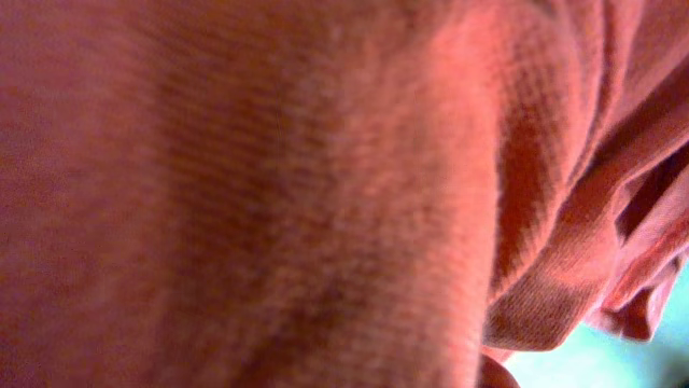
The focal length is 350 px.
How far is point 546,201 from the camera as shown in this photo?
0.258ft

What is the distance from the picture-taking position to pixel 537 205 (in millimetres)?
79

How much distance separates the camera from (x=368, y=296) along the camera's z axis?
6.1cm
